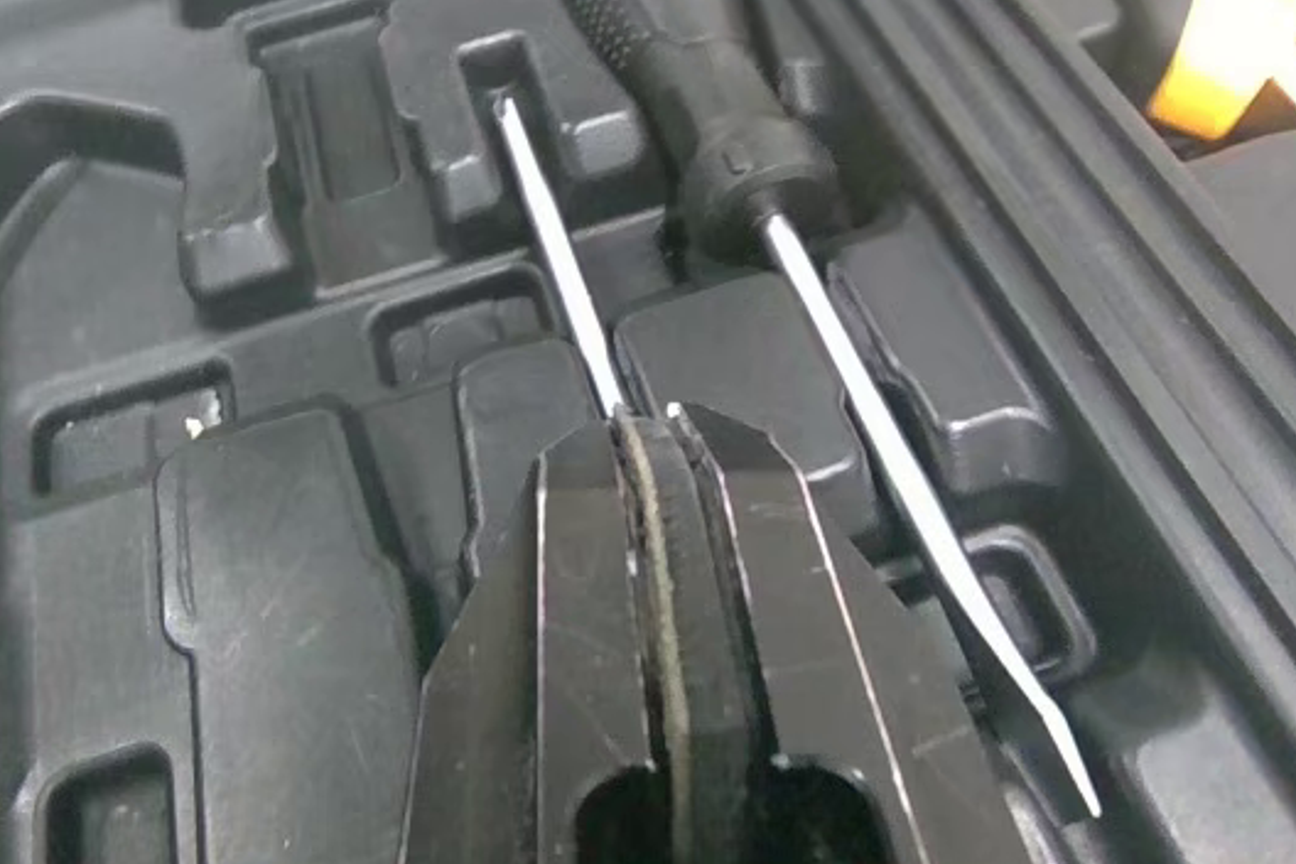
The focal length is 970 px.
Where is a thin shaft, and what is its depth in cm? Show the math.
Position in the image: (911, 489)
Endpoints: (763, 225), (1092, 817)
Size in pixels = √((1092 − 763)² + (817 − 225)²) = 677 px
Physical size ≈ 7.2 cm
Distance = focal length × physical size ÷ size in pixels = 970 × 7.2 ÷ 677 = 10.3 cm
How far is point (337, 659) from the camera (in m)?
0.101
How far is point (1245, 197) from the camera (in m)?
0.111
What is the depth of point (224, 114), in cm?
14.1
